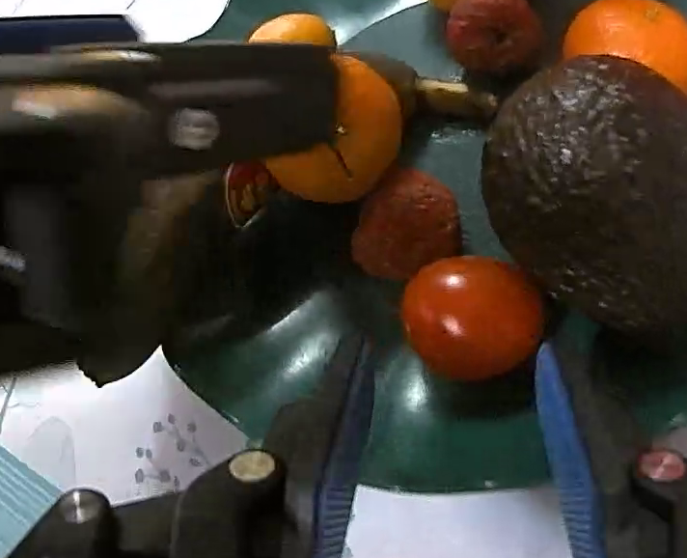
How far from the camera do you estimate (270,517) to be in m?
0.077

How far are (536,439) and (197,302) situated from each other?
103mm

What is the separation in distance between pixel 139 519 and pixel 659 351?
12.4cm

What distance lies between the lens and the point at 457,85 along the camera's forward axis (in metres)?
0.183

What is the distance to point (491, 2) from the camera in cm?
17.0

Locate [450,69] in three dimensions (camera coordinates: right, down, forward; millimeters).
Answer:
(38, -76, 202)

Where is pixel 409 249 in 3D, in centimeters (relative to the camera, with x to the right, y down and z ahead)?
(1.7, -0.8, 15.5)

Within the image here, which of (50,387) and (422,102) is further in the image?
(50,387)

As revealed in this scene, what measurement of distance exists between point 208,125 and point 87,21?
79 millimetres

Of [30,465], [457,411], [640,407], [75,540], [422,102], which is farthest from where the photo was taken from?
[30,465]

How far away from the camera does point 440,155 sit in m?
0.188

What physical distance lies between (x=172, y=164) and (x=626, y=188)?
3.51 inches

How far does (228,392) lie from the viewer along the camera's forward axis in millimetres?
163

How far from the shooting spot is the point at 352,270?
0.183m

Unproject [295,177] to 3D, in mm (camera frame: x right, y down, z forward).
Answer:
(-13, -26, 151)

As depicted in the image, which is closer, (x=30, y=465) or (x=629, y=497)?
(x=629, y=497)

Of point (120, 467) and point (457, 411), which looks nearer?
point (457, 411)

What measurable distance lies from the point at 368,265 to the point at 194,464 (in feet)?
0.291

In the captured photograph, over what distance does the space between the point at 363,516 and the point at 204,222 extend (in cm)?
9.4

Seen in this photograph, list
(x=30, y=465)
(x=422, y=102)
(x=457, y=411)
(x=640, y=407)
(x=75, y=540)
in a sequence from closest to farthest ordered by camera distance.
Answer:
(x=75, y=540) < (x=640, y=407) < (x=457, y=411) < (x=422, y=102) < (x=30, y=465)

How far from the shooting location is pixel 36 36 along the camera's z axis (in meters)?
0.119

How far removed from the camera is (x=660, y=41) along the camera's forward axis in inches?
5.45

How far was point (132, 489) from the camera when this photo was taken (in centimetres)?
18.9
